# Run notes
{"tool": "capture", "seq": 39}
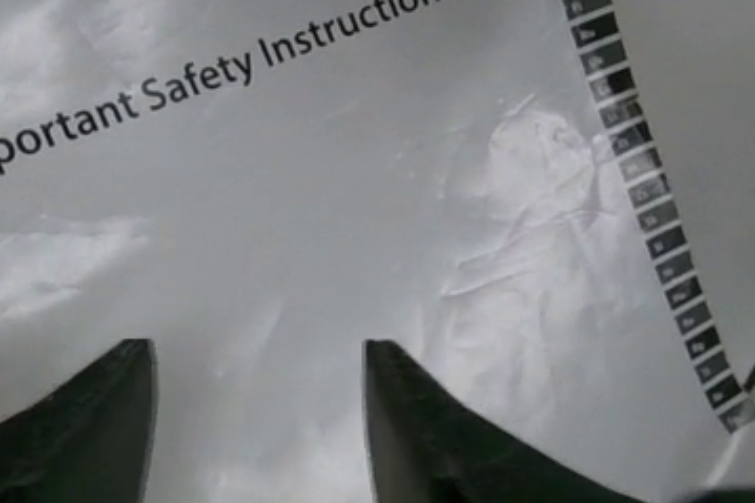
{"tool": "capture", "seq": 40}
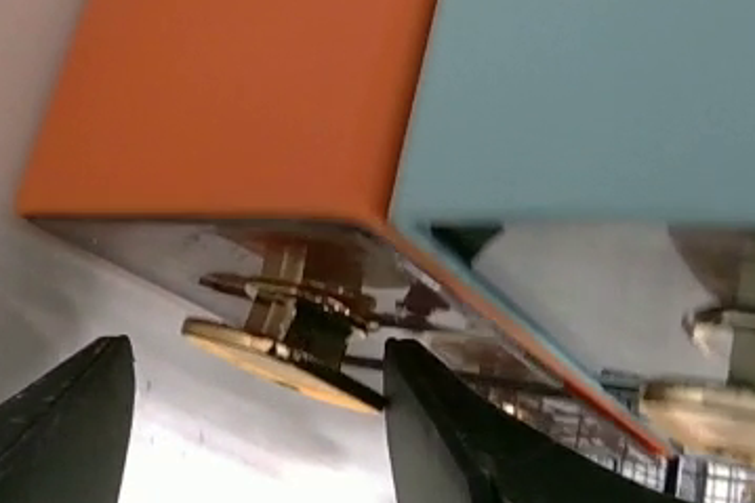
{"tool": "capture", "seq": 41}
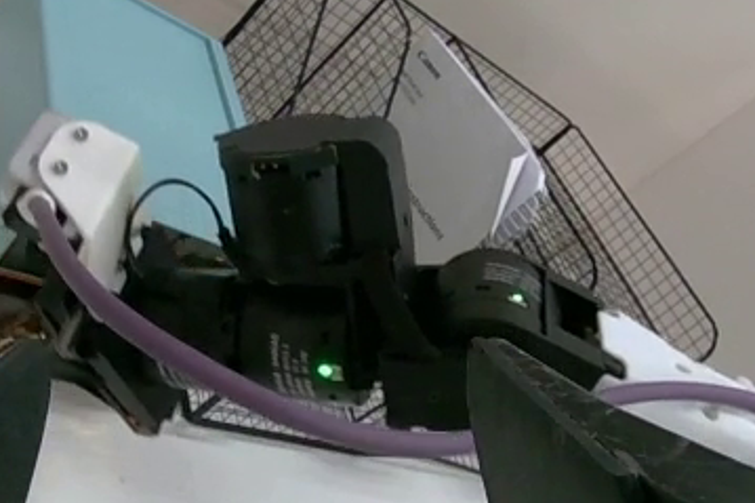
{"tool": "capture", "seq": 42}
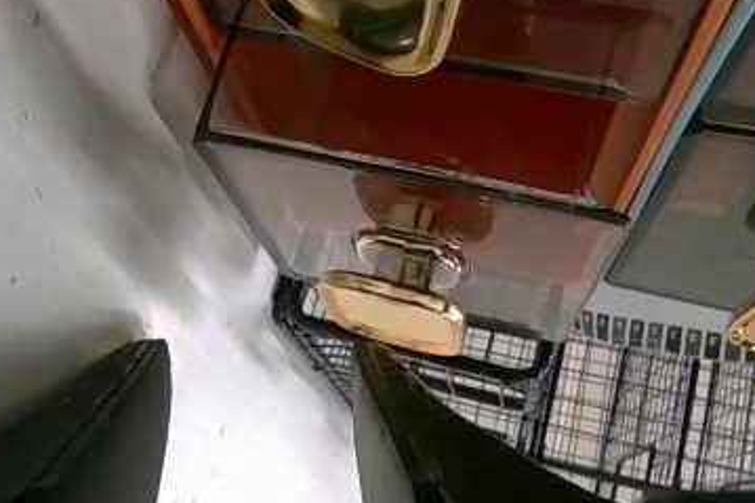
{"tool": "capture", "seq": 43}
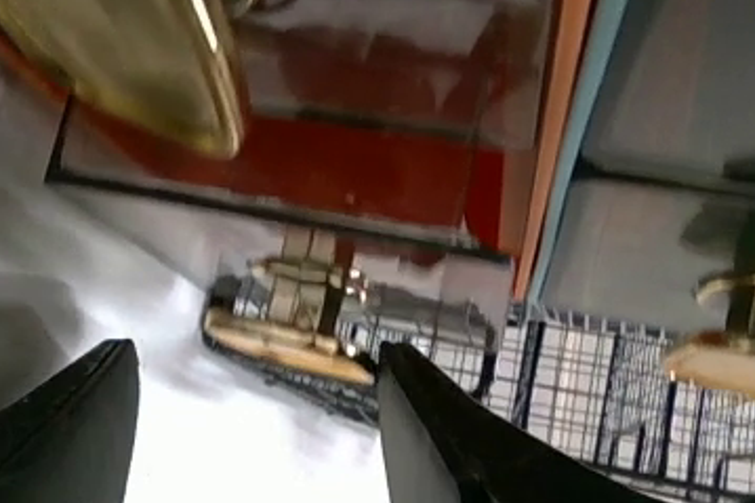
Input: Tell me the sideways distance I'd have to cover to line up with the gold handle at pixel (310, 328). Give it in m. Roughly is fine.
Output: 0.01 m to the right
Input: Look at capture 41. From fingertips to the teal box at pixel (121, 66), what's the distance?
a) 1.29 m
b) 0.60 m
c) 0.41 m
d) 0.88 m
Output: c)
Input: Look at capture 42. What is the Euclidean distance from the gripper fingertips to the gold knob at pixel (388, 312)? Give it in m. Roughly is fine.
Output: 0.03 m
